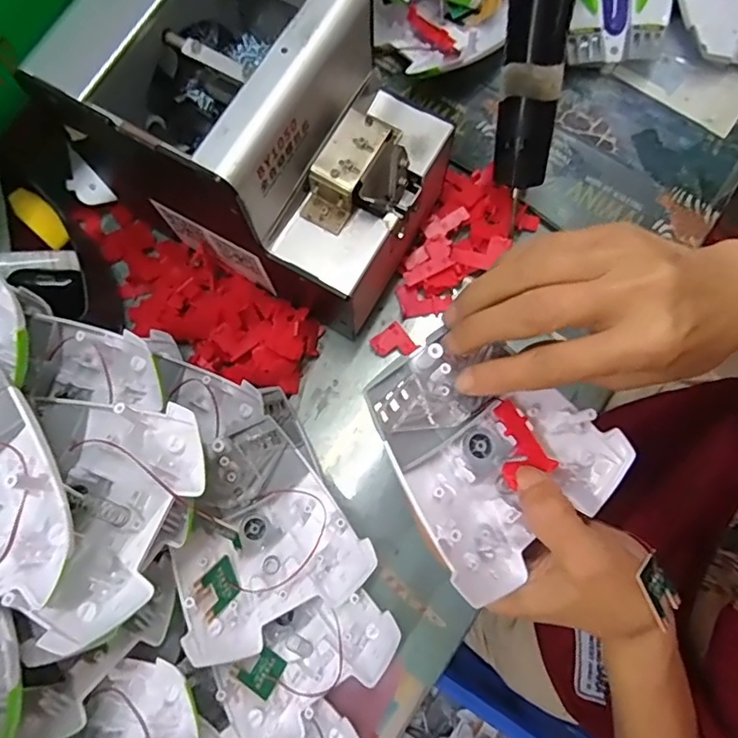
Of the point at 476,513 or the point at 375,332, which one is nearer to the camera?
the point at 476,513

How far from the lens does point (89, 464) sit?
261 millimetres

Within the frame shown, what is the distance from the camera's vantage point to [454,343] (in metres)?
0.239

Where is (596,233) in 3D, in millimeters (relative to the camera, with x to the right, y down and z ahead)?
(93, -55, 225)

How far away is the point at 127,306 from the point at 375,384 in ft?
0.732

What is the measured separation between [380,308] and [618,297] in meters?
0.196

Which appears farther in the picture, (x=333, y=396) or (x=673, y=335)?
(x=333, y=396)

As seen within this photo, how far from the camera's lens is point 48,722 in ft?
0.836

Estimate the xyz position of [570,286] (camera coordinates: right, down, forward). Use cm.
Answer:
(7.7, -3.1, 21.0)

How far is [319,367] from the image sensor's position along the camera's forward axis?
369mm

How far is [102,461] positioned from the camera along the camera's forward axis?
263 millimetres

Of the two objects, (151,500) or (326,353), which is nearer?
(151,500)

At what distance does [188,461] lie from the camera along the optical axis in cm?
25.0

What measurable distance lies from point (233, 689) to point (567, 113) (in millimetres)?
441

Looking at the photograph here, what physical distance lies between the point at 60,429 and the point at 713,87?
49.2 cm

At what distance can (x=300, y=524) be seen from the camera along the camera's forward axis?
31.0 centimetres

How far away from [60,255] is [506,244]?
0.954 feet

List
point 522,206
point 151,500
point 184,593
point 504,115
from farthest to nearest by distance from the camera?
point 522,206
point 504,115
point 184,593
point 151,500

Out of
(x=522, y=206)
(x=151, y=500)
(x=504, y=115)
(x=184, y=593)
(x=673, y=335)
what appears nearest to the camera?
(x=673, y=335)

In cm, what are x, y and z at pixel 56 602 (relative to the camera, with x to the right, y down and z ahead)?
(-12.8, 9.6, 22.4)

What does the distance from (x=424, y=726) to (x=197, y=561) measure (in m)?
0.608

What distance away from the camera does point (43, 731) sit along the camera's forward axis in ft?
0.823

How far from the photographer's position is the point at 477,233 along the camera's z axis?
375 millimetres
